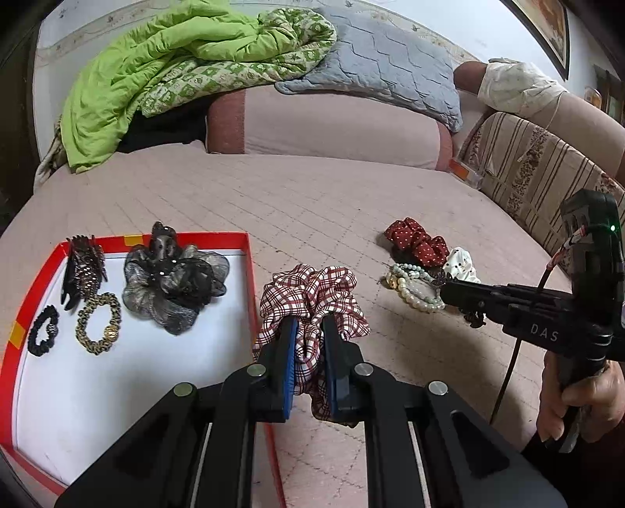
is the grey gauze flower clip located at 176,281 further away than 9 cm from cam yes
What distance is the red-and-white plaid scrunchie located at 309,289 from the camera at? I'd estimate 12.7 cm.
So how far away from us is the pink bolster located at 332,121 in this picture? Looks like 55.6 cm.
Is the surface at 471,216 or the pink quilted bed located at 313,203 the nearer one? the pink quilted bed located at 313,203
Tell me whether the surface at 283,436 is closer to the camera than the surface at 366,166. yes
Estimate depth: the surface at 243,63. Estimated at 43.2 cm.
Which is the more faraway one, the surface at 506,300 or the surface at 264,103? Probably the surface at 264,103.
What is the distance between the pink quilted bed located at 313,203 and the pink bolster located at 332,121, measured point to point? My estimate is 33.7 cm.
